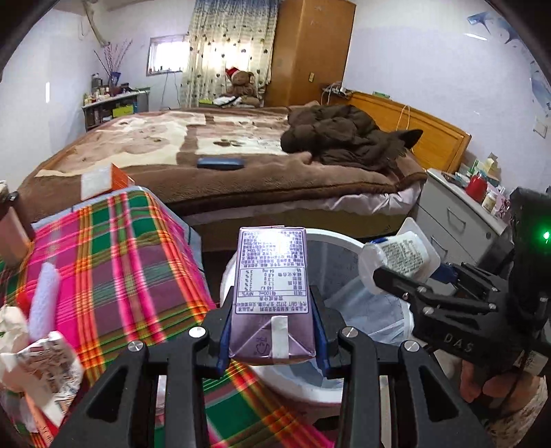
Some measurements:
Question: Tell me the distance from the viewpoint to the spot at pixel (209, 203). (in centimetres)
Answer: Roughly 50.5 cm.

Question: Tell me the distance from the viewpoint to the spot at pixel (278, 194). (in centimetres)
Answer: Roughly 56.1 cm.

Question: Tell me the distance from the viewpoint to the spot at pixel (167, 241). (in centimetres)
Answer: Roughly 26.6 cm.

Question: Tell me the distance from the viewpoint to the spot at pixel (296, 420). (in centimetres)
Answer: Roughly 13.0 cm.

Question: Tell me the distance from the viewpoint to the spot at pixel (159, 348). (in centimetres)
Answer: Roughly 6.7 cm.

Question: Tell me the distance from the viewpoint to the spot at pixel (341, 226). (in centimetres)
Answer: Roughly 70.5 cm.

